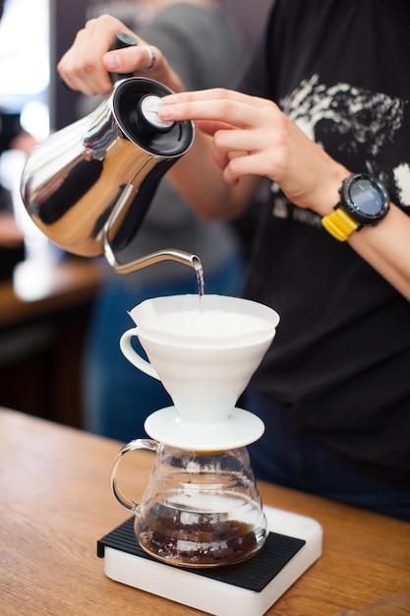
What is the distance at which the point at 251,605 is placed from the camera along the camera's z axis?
0.77 m

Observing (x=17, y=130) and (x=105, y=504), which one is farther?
(x=17, y=130)

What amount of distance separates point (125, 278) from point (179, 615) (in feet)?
4.05

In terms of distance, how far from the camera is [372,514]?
3.45ft

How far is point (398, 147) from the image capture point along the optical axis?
38.4 inches

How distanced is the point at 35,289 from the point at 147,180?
5.45ft

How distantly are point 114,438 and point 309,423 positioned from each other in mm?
1079

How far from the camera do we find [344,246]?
41.6 inches

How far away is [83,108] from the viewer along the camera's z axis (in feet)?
8.81

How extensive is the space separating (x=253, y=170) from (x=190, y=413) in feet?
0.98

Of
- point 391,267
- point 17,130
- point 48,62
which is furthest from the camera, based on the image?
point 48,62

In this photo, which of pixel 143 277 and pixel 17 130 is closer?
pixel 143 277

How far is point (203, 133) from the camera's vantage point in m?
1.14

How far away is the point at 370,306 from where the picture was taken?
1.01 m

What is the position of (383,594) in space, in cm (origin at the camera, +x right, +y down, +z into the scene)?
(20, 31, 84)

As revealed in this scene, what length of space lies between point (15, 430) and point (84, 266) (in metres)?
1.66

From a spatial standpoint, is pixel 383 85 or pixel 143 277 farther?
pixel 143 277

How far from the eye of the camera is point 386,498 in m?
1.07

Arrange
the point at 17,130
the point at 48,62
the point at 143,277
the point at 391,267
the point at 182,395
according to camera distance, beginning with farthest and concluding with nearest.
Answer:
1. the point at 48,62
2. the point at 17,130
3. the point at 143,277
4. the point at 391,267
5. the point at 182,395

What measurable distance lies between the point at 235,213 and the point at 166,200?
627 mm

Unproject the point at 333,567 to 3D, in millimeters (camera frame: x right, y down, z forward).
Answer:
(151, 303, 897)

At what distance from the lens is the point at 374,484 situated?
1.09 meters

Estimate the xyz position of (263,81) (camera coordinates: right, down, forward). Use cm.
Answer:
(9, -36, 121)
